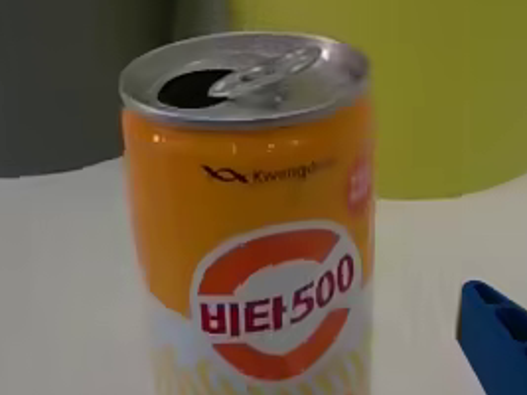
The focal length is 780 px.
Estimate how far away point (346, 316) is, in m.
0.161
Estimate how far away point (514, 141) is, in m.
0.364
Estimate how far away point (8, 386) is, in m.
0.270
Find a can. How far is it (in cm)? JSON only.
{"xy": [251, 194], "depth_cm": 14.2}
